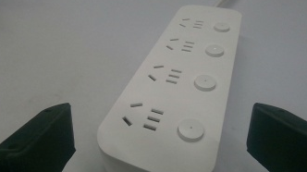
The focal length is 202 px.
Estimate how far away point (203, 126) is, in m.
0.114
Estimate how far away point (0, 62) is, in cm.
22.3
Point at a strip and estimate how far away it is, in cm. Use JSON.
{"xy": [173, 93], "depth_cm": 13.3}
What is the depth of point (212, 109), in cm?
12.3
